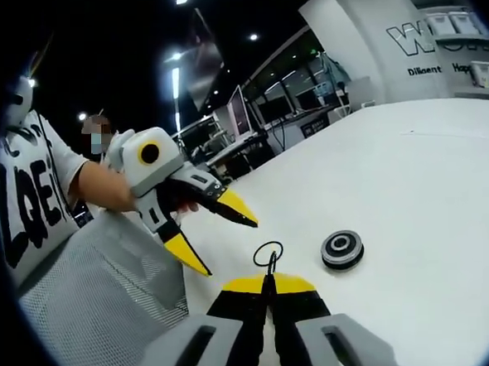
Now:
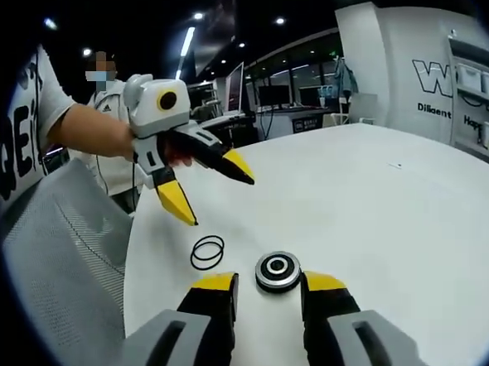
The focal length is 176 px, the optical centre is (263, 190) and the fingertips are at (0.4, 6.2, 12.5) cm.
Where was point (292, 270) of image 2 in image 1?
[354, 244]
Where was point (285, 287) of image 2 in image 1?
[350, 262]
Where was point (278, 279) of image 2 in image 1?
[343, 255]
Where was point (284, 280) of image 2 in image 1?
[348, 254]
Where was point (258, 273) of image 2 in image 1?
[323, 253]
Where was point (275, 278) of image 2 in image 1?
[339, 255]
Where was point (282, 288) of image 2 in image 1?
[347, 262]
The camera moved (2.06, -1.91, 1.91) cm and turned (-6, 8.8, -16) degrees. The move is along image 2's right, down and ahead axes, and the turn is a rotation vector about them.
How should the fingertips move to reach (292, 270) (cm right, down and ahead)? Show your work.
Same point in image 1: (354, 244)
Lens distortion: too large to triangulate
Depth by eye: about 14.7 cm
Right of the camera: about 2.6 cm
Down from the camera: about 7.3 cm
Offset = (right, down, depth) - fingertips = (2.6, 7.3, 14.7) - (0.4, 6.2, 12.5) = (2.2, 1.1, 2.2) cm
Between the fingers? no
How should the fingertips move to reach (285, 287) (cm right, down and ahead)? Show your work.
Same point in image 1: (350, 262)
Lens distortion: large, but it has little effect on this depth
Without the rotation = (350, 262) rotated by (6, -8.8, 16) degrees = (298, 254)
Parallax in y = 254 - 287 = -33 px
Pixels from centre = 254 - 190 = 64 px
Depth = (focal length * move down - pixels from centre * move ahead) / parallax = (176 * (-1.91) - 64 * 1.91) / (-33) = (-336.16 - 122.24) / (-33) = -458.4 / (-33) = 13.9 cm
Right of the camera: about 2.0 cm
Down from the camera: about 8.7 cm
Offset = (right, down, depth) - fingertips = (2.0, 8.7, 13.9) - (0.4, 6.2, 12.5) = (1.6, 2.5, 1.4) cm
Between the fingers? no
